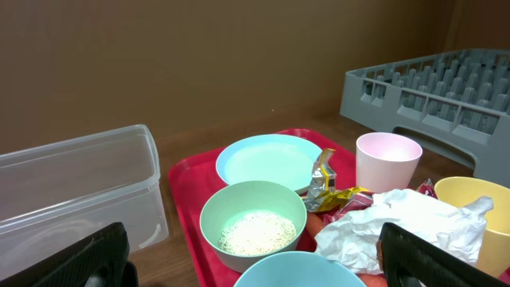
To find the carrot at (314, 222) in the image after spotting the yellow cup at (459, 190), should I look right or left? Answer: left
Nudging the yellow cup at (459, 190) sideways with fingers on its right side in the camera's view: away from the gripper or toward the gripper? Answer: toward the gripper
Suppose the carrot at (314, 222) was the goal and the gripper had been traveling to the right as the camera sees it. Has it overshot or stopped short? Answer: stopped short
